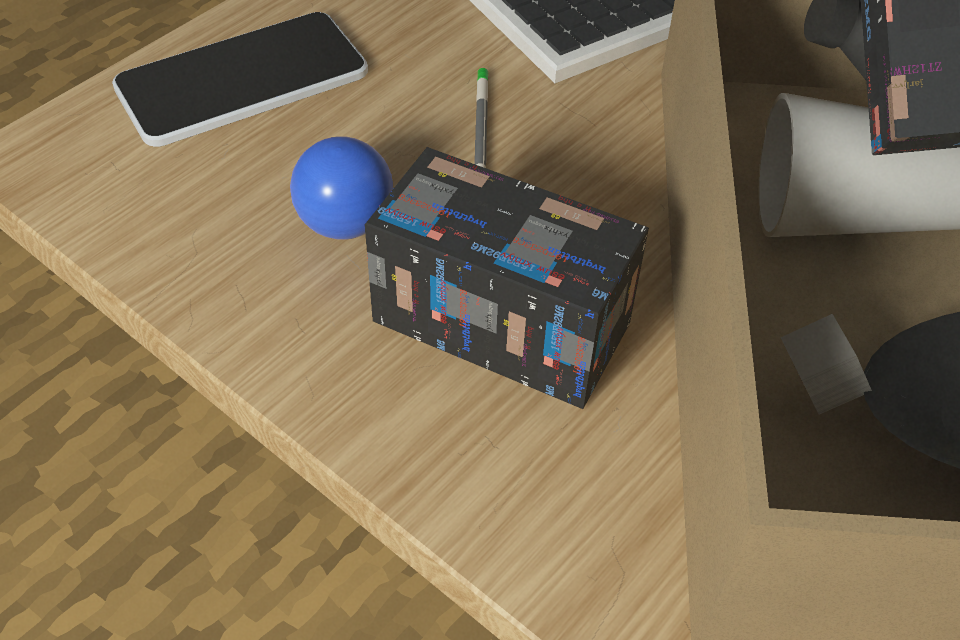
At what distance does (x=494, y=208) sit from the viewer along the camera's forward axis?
546 millimetres

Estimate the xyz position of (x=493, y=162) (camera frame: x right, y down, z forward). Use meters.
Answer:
(0.008, -0.096, 0.678)

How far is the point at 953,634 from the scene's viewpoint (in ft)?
1.46

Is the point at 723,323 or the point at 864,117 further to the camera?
the point at 864,117

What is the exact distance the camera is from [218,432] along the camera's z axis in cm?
158.1

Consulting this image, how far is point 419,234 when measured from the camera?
534mm

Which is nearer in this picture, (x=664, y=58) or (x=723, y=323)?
(x=723, y=323)

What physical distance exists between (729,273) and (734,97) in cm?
28.9

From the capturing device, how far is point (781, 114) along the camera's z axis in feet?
2.08

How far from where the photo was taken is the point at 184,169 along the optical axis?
0.67 meters

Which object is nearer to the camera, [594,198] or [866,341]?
[866,341]

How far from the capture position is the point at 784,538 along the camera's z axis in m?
0.40

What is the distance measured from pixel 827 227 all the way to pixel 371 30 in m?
0.34

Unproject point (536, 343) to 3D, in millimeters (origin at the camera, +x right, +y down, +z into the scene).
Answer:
(27, 11, 542)

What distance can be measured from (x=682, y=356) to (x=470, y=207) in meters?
0.13

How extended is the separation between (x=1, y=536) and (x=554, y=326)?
1.19 meters

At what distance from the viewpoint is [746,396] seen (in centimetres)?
42.3

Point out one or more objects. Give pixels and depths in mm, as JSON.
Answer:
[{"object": "pen", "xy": [481, 117], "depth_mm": 693}, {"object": "phone", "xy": [237, 78], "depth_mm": 710}]
